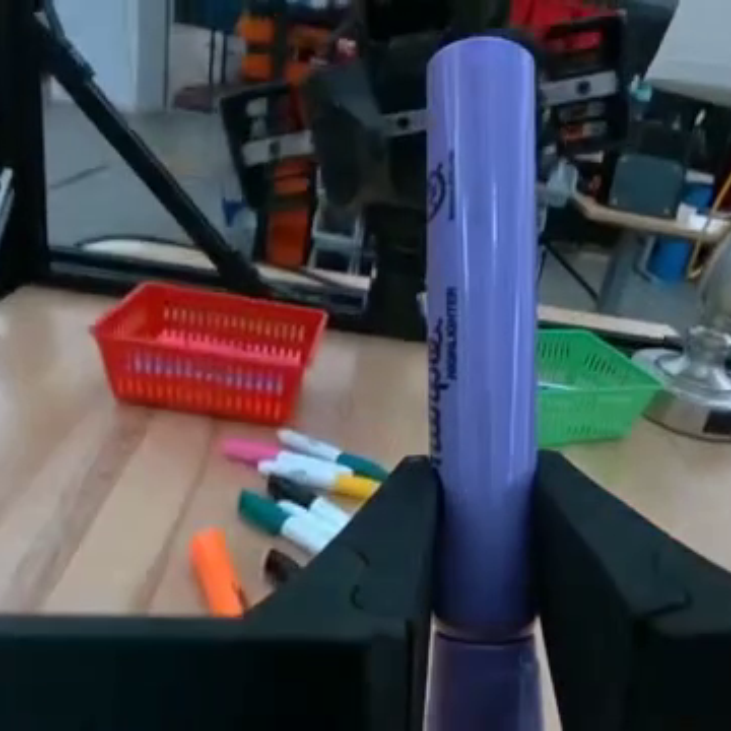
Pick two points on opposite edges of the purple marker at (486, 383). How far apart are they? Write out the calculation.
True span ≈ 1.5 cm
Edge pixels: (431, 383), (535, 383)
Span in the image = 535 - 431 = 104 px
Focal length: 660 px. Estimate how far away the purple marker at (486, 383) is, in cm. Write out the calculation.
Depth = focal length × true span / span in the image = 660 × 1.5 / 104 = 9.5 cm
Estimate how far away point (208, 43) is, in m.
4.554
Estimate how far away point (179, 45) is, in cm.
458.1
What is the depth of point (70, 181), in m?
3.886
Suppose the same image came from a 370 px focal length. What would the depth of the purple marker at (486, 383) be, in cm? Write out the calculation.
Depth = focal length × true span / span in the image = 370 × 1.5 / 104 = 5.3 cm
